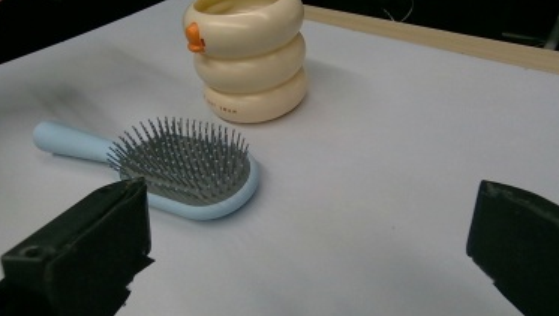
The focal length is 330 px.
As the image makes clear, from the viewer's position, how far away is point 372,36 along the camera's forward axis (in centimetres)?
41.5

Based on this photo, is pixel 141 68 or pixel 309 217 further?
pixel 141 68

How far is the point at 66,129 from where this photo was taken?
29.2 cm

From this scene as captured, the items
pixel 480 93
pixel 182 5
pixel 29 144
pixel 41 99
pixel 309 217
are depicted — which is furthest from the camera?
pixel 182 5

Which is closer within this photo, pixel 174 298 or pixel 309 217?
pixel 174 298

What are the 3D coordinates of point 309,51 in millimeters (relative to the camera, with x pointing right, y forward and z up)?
(37, 403, 131)

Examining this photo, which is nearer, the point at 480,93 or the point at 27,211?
the point at 27,211

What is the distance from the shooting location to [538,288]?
0.232 feet

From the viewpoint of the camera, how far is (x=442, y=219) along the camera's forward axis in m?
0.211

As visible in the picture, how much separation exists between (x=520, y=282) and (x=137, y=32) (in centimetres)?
57.0

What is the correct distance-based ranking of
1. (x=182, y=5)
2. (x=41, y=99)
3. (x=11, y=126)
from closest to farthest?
(x=11, y=126) → (x=41, y=99) → (x=182, y=5)

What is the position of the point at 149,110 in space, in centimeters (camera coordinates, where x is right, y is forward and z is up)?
(-14.0, 34.8, 5.2)

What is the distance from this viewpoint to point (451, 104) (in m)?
0.299

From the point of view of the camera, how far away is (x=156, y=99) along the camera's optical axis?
1.189 ft

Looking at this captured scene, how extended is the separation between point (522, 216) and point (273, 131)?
9.32 inches

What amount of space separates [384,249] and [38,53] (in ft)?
1.878

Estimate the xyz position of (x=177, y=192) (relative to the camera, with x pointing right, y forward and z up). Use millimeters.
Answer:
(-70, 224, -24)

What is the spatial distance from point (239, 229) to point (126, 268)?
0.500 ft

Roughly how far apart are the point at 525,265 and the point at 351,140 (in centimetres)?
20.9

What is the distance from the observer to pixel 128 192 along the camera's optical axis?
0.076 meters

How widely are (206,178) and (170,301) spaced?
0.262 ft

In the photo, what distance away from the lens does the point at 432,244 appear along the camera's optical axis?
0.199 metres

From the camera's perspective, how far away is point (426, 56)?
0.365 metres
